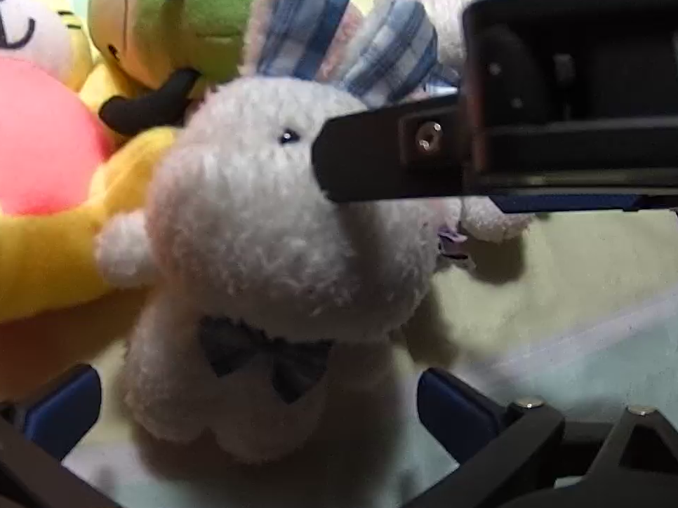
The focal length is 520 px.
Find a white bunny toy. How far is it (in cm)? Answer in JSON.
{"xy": [274, 282], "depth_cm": 11.2}
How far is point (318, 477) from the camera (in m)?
0.175
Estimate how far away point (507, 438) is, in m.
0.079
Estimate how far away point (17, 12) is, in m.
0.170
